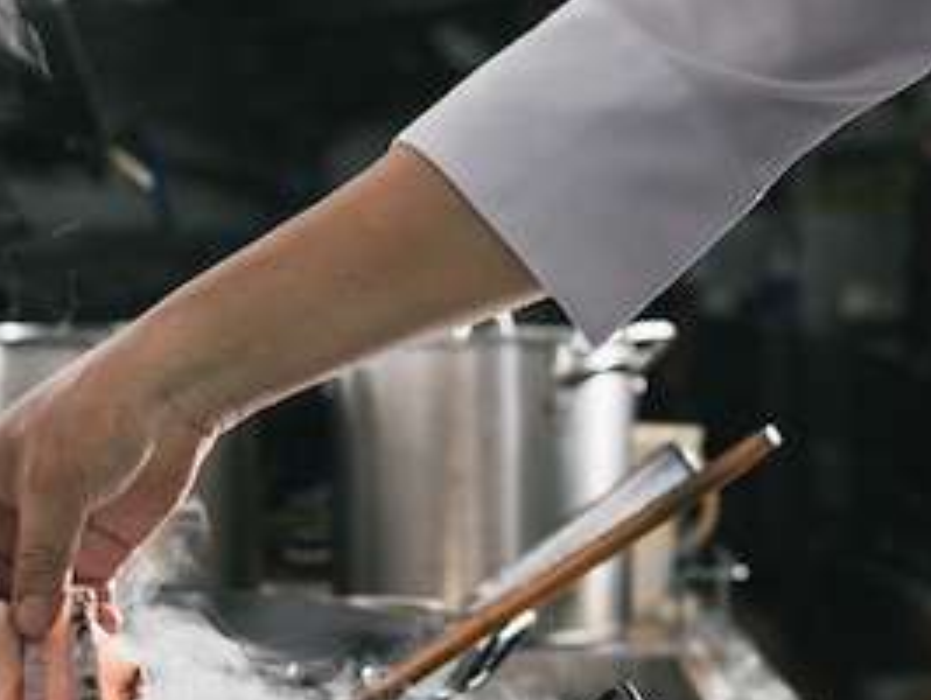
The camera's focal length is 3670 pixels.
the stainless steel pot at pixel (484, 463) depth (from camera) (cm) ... 272.3
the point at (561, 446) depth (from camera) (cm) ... 270.9
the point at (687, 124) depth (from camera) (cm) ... 156.7
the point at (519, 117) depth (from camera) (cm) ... 153.6
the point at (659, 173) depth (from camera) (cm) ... 157.0
